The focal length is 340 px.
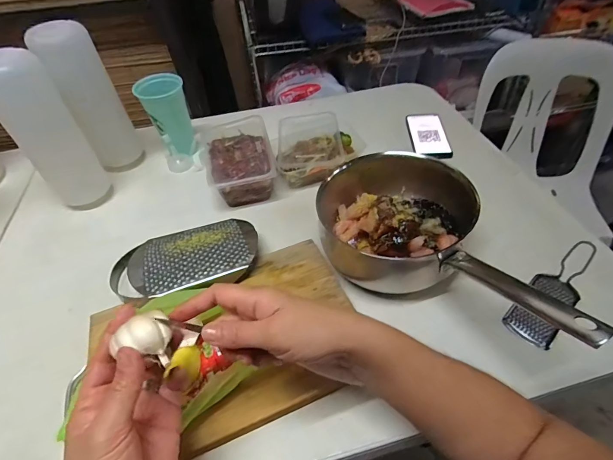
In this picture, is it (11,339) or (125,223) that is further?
(125,223)

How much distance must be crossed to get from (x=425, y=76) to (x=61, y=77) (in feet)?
3.232

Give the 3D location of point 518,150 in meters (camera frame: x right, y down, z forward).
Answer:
(0.685, -0.256, 1.090)

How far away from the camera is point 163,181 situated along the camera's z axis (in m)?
0.682

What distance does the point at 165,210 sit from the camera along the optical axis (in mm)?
629

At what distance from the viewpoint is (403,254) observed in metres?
0.439

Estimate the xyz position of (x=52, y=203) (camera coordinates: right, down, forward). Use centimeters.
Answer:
(-45.9, -4.7, 64.3)

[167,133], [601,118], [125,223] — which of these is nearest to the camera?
[125,223]

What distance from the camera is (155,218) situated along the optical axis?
0.614 metres

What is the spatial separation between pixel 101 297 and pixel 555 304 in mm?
543

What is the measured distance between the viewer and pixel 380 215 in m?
0.454

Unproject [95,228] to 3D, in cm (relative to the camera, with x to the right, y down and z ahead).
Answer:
(-35.5, -0.3, 59.3)

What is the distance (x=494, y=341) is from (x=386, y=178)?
0.948ft

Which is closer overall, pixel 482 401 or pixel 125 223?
pixel 482 401

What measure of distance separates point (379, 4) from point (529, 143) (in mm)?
645

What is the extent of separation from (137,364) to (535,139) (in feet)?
4.067

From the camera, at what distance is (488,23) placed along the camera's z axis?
1.002m

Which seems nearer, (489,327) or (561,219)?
(489,327)

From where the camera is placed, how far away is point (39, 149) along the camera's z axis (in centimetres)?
54.6

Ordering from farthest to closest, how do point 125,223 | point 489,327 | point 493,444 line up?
point 125,223 → point 489,327 → point 493,444

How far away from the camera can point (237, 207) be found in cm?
61.5

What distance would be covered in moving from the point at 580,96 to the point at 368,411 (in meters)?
1.564

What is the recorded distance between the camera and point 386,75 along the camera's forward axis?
1044mm
